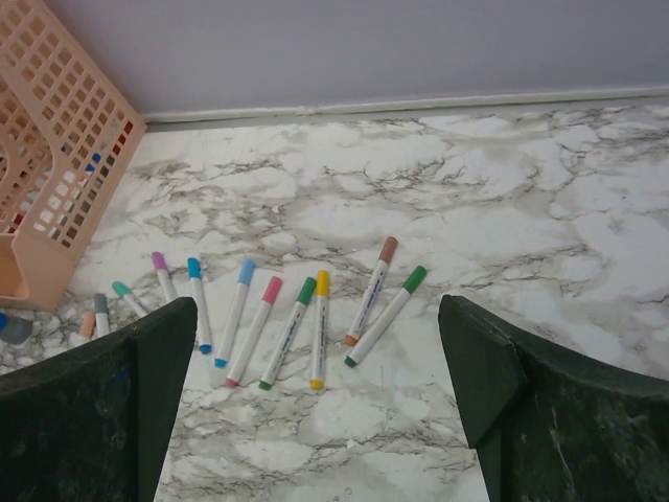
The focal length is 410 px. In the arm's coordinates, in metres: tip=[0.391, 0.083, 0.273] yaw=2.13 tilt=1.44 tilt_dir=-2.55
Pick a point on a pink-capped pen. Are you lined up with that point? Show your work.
Pink-capped pen: at (240, 361)
Spot straight below the gripper: (397, 423)
Error right in the picture ≈ -0.150 m
Error up in the picture ≈ 0.066 m
Picture right, in the arm's axes = (cos(yaw), sin(yaw)) = (cos(2.13), sin(2.13)) = (-0.531, 0.848)
Picture up, in the arm's axes = (-sin(yaw), cos(yaw)) = (-0.848, -0.531)
Move = error right · picture right + error up · picture up = -0.150 · (-0.531, 0.848) + 0.066 · (-0.848, -0.531) = (0.024, -0.162) m
Goal = tip + move = (0.391, 0.083) + (0.024, -0.162) = (0.415, -0.079) m
Distance to move = √(0.024² + (-0.162)²) = 0.164 m
Lined up (within 0.02 m)? 0.164 ≥ 0.02, so no
